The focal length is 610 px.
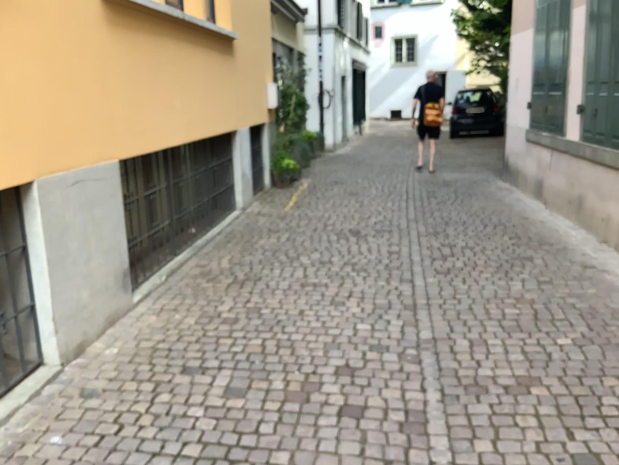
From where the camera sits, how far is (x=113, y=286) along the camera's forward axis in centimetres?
395

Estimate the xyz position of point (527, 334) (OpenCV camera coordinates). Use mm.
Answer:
(1313, 615, 3677)

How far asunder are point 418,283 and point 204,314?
1664 mm

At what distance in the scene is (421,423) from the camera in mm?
2790

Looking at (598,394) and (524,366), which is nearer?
(598,394)

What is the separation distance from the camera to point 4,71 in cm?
286

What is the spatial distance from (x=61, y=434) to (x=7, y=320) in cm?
78

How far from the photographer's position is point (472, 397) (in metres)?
3.00

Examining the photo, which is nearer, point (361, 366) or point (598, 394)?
point (598, 394)

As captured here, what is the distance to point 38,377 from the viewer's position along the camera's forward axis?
322cm

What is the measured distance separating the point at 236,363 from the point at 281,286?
1.35 metres

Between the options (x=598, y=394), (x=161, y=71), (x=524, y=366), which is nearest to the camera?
(x=598, y=394)

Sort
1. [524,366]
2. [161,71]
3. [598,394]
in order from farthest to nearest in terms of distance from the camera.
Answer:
1. [161,71]
2. [524,366]
3. [598,394]

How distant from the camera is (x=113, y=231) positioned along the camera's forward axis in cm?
396

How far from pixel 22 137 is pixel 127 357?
132 centimetres

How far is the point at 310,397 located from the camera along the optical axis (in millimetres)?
3023

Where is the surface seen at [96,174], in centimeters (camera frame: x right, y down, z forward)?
(-127, -35, 370)

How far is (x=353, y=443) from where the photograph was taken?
263 cm

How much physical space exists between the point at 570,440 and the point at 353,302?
6.41 ft

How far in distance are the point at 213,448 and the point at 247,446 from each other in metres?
0.14

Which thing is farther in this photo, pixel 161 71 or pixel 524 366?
pixel 161 71

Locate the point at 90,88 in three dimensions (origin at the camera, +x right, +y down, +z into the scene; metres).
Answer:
(-1.30, -0.85, 3.68)

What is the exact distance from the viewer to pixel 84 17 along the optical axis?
362 centimetres
